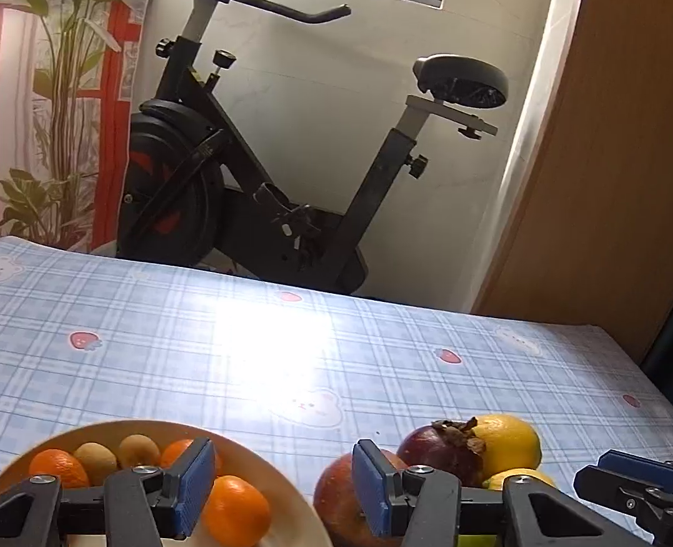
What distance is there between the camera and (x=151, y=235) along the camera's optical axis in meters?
1.217

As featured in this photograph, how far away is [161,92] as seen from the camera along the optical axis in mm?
1085

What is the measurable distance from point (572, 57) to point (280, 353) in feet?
1.895

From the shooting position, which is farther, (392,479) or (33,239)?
(33,239)

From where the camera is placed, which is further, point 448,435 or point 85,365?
point 85,365

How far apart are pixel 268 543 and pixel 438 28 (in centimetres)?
126.0

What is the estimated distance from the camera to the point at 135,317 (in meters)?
0.397

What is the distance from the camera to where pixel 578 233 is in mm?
648

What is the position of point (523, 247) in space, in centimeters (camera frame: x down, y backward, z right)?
(-4.7, -68.0, 28.8)

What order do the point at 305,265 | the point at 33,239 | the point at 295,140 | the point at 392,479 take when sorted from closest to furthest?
the point at 392,479, the point at 33,239, the point at 305,265, the point at 295,140

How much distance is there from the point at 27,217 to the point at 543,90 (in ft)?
3.400

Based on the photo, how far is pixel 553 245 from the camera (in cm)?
66.5

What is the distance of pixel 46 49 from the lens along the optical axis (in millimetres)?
701

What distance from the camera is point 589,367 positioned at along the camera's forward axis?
1.773 feet

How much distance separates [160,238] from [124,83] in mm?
446

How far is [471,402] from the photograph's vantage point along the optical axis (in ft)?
1.350

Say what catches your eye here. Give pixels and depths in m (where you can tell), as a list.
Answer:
- dark mangosteen (441, 452): 0.271 m
- beige plate (291, 518): 0.233 m
- red apple (341, 515): 0.224 m
- exercise bike (259, 232)
- blue checked cloth (166, 352): 0.363 m
- wooden panel (635, 134): 0.572 m

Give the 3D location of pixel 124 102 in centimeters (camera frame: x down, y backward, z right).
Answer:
(-42.3, -97.4, -48.3)
